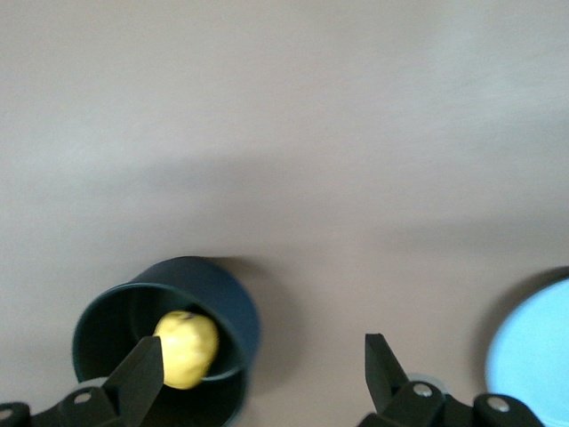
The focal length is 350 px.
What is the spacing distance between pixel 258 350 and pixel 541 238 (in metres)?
0.310

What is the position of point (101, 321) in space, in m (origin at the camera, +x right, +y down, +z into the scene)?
(-0.185, 0.107, 0.342)

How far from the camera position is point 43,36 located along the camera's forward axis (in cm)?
34.6

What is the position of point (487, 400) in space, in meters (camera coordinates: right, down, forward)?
(0.057, 0.053, 0.097)

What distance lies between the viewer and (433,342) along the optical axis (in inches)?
14.04

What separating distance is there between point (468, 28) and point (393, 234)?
19.3cm

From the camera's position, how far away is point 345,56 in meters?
0.313

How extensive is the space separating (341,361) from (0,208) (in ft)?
1.397

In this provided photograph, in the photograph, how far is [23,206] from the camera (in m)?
0.389

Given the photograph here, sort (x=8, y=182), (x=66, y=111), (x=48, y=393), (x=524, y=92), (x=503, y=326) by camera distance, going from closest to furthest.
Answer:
(x=524, y=92) < (x=503, y=326) < (x=66, y=111) < (x=8, y=182) < (x=48, y=393)

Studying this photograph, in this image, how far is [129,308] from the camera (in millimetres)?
379

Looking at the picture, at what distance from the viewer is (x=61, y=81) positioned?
355mm

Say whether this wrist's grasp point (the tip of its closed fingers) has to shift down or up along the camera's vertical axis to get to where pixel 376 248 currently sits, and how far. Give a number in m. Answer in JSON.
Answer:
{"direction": "up", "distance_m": 0.026}

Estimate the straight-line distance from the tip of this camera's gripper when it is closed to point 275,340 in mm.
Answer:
233

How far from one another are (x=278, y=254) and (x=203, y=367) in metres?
0.138

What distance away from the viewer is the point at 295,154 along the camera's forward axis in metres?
0.337

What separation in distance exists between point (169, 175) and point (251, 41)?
15.6cm

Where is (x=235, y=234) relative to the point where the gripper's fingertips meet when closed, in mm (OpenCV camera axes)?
(-43, -39, 198)

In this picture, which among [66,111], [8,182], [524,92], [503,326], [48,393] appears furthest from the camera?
[48,393]

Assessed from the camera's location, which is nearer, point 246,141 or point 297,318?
point 246,141

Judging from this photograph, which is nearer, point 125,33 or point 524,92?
point 524,92

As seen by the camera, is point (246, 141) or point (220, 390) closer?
point (246, 141)

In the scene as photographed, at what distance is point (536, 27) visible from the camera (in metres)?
0.288

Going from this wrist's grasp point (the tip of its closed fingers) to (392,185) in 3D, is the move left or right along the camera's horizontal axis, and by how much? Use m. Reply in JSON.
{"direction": "right", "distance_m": 0.112}

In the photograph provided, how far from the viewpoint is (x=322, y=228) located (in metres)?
0.348

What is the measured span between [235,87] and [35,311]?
14.32 inches

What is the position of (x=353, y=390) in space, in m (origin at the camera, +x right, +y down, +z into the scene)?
(0.075, 0.196, 0.382)
